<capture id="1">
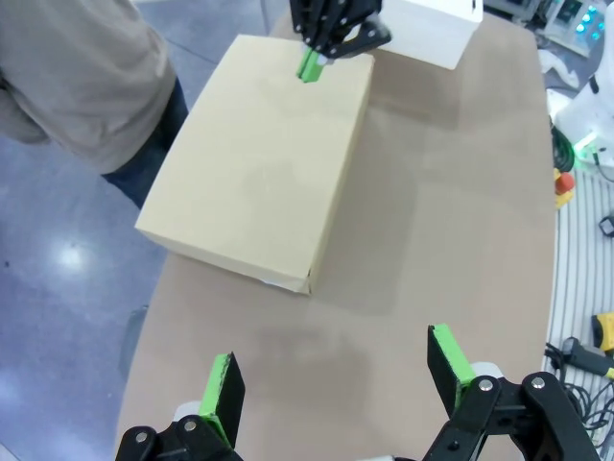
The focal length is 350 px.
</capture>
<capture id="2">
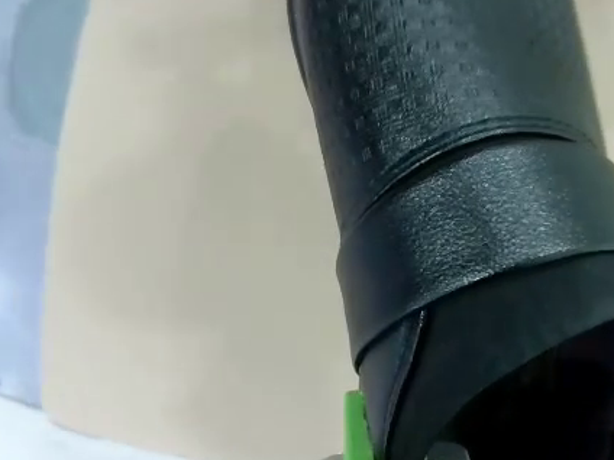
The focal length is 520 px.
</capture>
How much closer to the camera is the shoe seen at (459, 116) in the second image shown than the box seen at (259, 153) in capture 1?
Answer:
30.5 cm
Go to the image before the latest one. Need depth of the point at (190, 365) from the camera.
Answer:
approx. 44.7 cm
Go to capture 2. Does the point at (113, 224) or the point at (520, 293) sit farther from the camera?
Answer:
the point at (113, 224)
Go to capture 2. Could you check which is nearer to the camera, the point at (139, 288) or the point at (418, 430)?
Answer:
the point at (418, 430)
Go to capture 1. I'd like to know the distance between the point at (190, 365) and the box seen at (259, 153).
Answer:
approx. 30.1 cm
